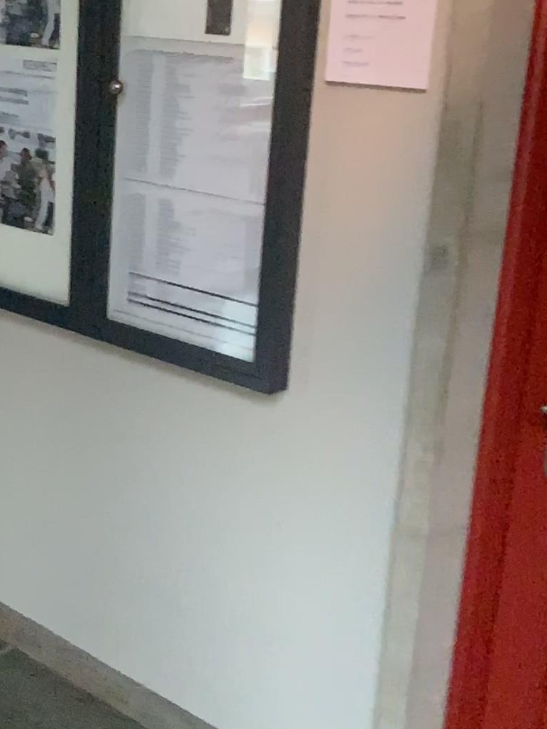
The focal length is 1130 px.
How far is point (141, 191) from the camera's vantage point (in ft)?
7.89

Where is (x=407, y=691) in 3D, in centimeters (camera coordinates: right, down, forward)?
(25, 62, 225)

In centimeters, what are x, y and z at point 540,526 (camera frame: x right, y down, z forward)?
(47, 28, 209)

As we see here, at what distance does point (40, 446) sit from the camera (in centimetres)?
277

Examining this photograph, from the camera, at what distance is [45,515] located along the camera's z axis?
281 centimetres

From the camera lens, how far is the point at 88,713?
2.67 metres

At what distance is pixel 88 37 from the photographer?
240cm

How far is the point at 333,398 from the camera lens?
2217 millimetres

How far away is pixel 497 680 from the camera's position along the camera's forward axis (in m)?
2.21

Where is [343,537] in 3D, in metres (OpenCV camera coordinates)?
(0.13, 0.33, 2.27)

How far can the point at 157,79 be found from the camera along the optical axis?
2.32m

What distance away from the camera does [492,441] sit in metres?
2.12

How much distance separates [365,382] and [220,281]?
380 mm

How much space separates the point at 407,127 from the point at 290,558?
91 cm
